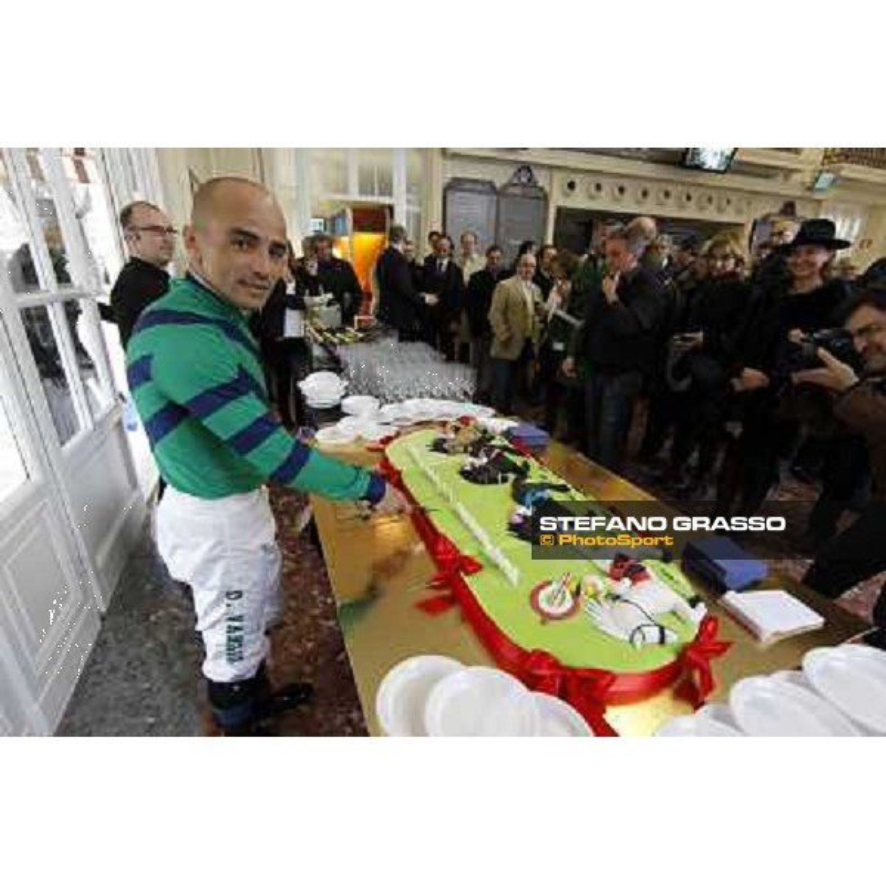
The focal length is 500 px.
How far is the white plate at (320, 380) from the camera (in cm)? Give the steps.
Endpoints: (299, 382), (347, 383)
Physical span ≈ 22.5 cm
Span in the image = √((347 - 299)² + (383 - 382)²) = 48 px
Depth = focal length · physical span / span in the image = 500 · 22.5 / 48 = 234.4 cm
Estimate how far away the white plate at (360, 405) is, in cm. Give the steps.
Endpoints: (340, 405), (380, 405)
Physical span ≈ 16.7 cm
Span in the image = 380 - 340 = 40 px
Depth = focal length · physical span / span in the image = 500 · 16.7 / 40 = 208.8 cm
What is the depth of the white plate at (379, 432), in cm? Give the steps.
Endpoints: (358, 430), (396, 435)
Physical span ≈ 14.5 cm
Span in the image = √((396 - 358)² + (435 - 430)²) = 38 px
Depth = focal length · physical span / span in the image = 500 · 14.5 / 38 = 190.8 cm
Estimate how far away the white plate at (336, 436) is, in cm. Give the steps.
Endpoints: (314, 435), (356, 434)
Physical span ≈ 15.5 cm
Span in the image = √((356 - 314)² + (435 - 434)²) = 42 px
Depth = focal length · physical span / span in the image = 500 · 15.5 / 42 = 184.5 cm
